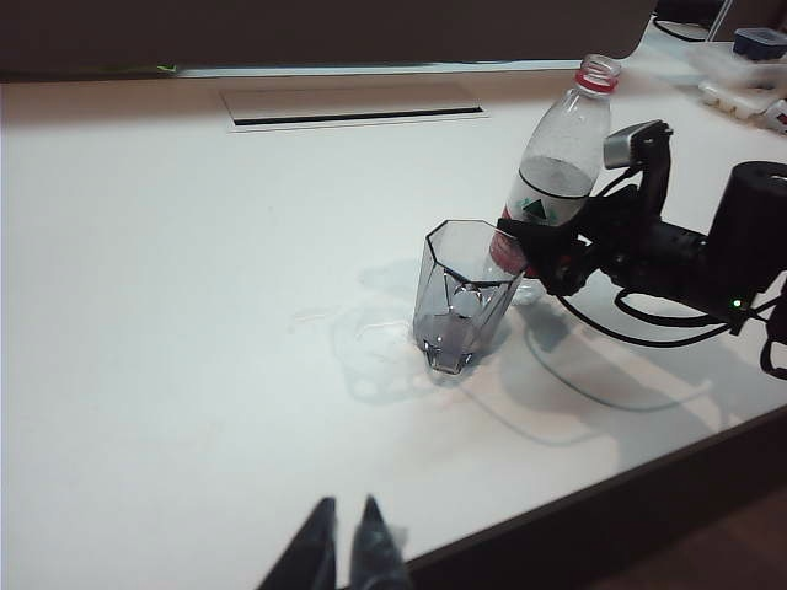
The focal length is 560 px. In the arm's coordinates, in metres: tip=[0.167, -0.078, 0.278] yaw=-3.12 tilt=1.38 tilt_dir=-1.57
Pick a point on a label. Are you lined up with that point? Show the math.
Label: at (542, 209)
Spot straight below the gripper: below the picture
Gap right in the picture: about 0.139 m
Gap up in the picture: about 0.357 m
Picture right, in the arm's axes = (cos(yaw), sin(yaw)) = (cos(-3.12), sin(-3.12)) = (-1.000, -0.022)
Picture up, in the arm's axes = (-sin(yaw), cos(yaw)) = (0.022, -1.000)
Move = gap right * picture right + gap up * picture up = 0.139 * (-1.000, -0.022) + 0.357 * (0.022, -1.000) = (-0.131, -0.360) m
Target = tip + move = (0.167, -0.078) + (-0.131, -0.360) = (0.036, -0.438) m
Length of the move = sqrt((-0.131)^2 + (-0.360)^2) = 0.383 m
Lined up (within 0.02 m)? 0.383 >= 0.02, so no
